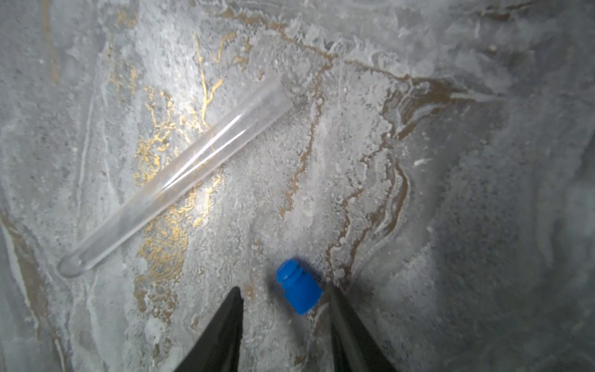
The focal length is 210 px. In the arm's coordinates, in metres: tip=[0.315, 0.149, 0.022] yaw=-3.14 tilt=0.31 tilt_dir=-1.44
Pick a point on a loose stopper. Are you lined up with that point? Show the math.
Loose stopper: pixel (299, 287)
Going straight down, the gripper lands at: (290, 292)
Gap right in the picture ≈ 0.004 m
Gap up in the picture ≈ 0.002 m
Picture right, in the arm's axes = (cos(yaw), sin(yaw)) = (cos(-3.14), sin(-3.14)) = (-1.000, -0.002)
Picture up, in the arm's axes = (-sin(yaw), cos(yaw)) = (0.002, -1.000)
Move = gap right × picture right + gap up × picture up = 0.004 × (-1.000, -0.002) + 0.002 × (0.002, -1.000) = (-0.004, -0.002) m
Goal = tip + move = (0.315, 0.149) + (-0.004, -0.002) = (0.311, 0.147) m
Distance to move = √((-0.004)² + (-0.002)²) = 0.004 m
Lined up (within 0.02 m)? 0.004 < 0.02, so yes
